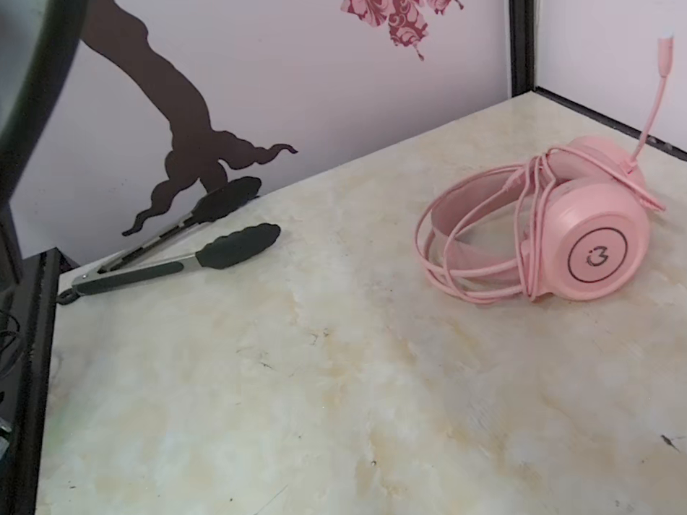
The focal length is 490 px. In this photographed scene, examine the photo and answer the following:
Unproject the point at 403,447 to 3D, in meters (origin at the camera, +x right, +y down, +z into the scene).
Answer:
(0.045, 0.132, 0.351)

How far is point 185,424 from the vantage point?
42.9cm

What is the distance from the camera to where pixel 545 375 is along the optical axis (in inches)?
14.10

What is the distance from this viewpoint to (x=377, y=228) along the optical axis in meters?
0.575

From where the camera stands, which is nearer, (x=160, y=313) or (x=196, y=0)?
(x=160, y=313)

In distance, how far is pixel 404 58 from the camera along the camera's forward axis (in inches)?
29.40

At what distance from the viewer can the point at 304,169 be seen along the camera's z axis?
0.779 metres

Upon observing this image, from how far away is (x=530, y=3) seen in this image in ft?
2.423

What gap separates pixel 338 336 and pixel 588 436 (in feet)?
0.765

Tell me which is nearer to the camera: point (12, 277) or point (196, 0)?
point (12, 277)

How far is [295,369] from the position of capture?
17.36 inches

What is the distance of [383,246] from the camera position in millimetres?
542

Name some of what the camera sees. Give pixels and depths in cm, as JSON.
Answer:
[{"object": "pink headphones", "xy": [584, 235], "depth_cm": 35.8}]

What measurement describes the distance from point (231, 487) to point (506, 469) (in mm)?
198

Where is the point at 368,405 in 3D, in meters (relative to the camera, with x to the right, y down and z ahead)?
(0.022, 0.112, 0.389)

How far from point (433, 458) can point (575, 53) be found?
619 mm

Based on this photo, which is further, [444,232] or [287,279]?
[287,279]

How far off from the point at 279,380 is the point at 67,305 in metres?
0.302
